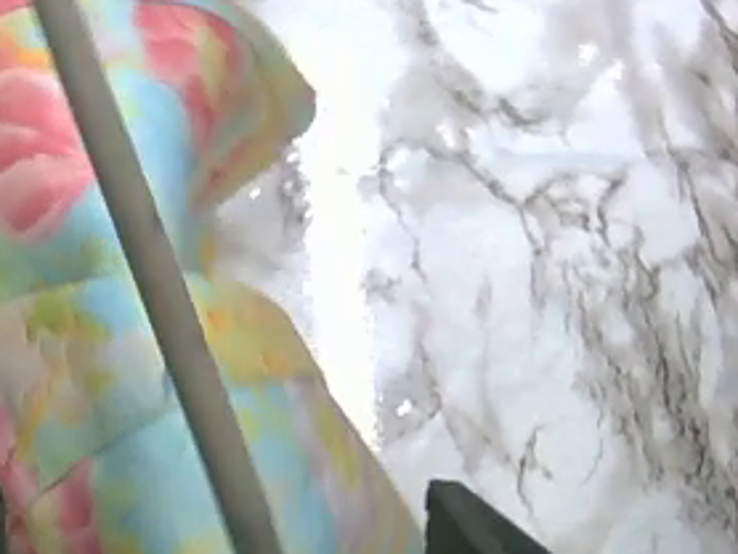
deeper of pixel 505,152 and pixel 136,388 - Pixel 505,152.
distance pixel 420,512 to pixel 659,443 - 9.8 cm.
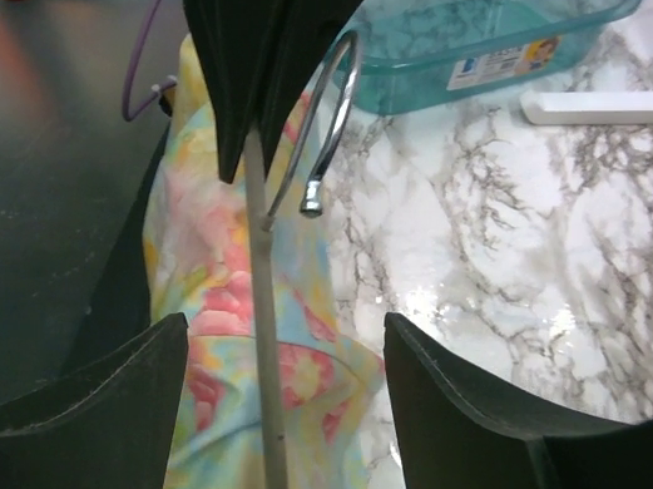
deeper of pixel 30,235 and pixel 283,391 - Pixel 30,235.
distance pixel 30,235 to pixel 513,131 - 50.4 cm.
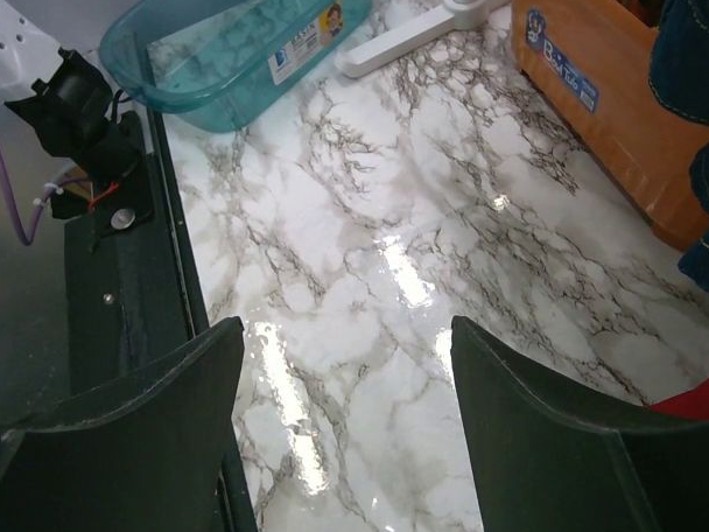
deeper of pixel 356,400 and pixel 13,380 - Pixel 13,380.
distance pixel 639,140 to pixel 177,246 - 45.6 cm.
